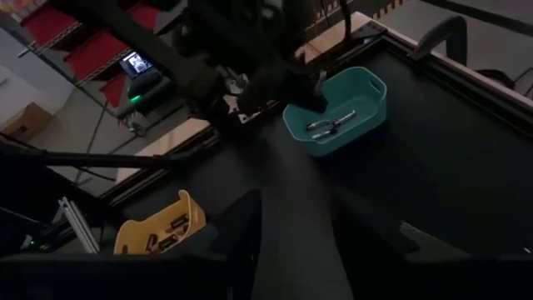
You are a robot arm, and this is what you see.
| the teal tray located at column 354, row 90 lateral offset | right: 13.9 centimeters |
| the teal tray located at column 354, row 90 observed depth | 47.3 centimeters |
